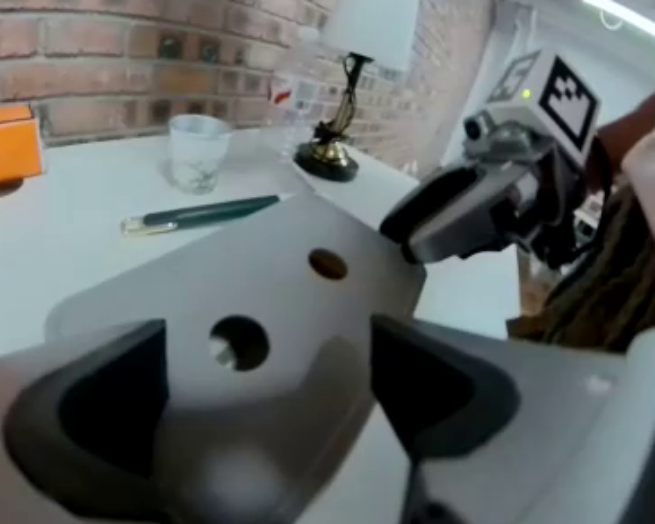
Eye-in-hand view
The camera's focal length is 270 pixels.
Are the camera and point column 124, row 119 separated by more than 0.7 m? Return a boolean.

false

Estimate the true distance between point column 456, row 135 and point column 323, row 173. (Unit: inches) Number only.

133.7

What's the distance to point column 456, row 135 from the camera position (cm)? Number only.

309.5

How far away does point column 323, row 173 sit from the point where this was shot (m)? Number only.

0.451

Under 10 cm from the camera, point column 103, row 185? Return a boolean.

false

